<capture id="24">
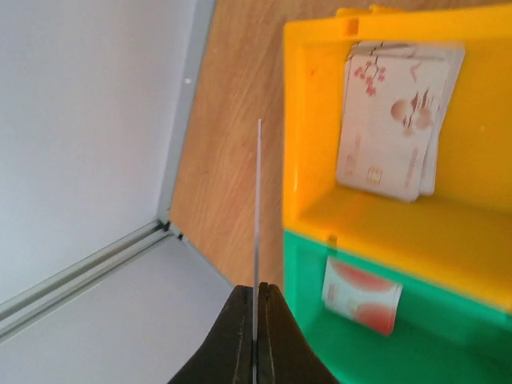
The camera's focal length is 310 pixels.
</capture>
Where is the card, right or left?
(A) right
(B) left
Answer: A
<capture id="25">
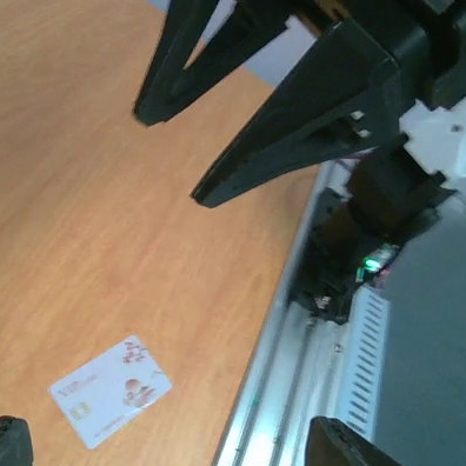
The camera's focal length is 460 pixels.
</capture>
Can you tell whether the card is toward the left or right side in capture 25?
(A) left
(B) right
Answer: A
